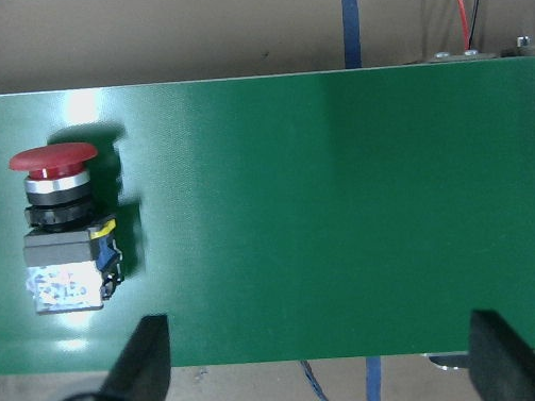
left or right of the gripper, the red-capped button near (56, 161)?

left

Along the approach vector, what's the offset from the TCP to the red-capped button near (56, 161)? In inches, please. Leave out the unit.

3.2

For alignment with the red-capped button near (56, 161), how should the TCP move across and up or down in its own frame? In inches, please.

left by 4.7, up by 1.6

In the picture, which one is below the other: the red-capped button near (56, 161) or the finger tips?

the finger tips

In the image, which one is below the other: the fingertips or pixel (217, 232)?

the fingertips

